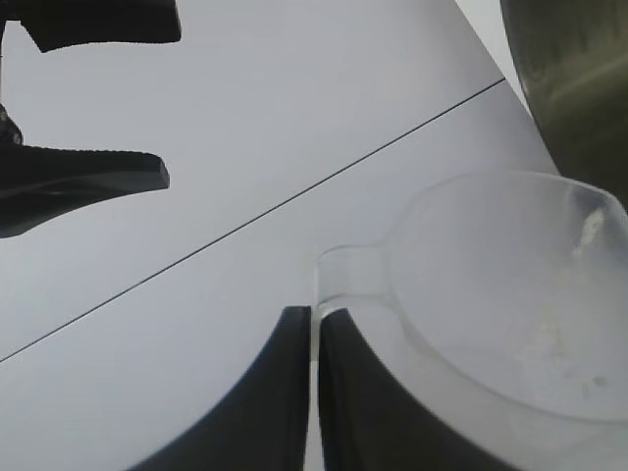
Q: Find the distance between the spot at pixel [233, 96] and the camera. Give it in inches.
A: 22.7 in.
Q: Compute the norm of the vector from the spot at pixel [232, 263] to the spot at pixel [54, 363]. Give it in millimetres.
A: 231 mm.
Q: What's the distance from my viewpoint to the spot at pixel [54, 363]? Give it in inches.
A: 22.4 in.
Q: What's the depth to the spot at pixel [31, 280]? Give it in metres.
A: 0.588 m.
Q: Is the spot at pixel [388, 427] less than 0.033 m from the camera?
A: No.
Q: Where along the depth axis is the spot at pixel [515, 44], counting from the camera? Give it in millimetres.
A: 200 mm.
